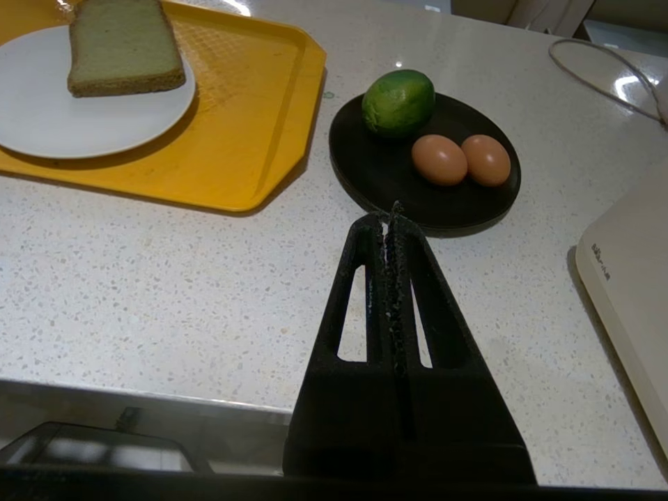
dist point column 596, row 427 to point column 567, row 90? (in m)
0.449 m
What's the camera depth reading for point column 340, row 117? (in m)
0.476 m
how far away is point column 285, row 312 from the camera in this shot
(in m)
0.363 m
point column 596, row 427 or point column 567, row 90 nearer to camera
Point column 596, row 427
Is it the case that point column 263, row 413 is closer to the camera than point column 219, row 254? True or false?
True
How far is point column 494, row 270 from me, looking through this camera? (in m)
0.415 m
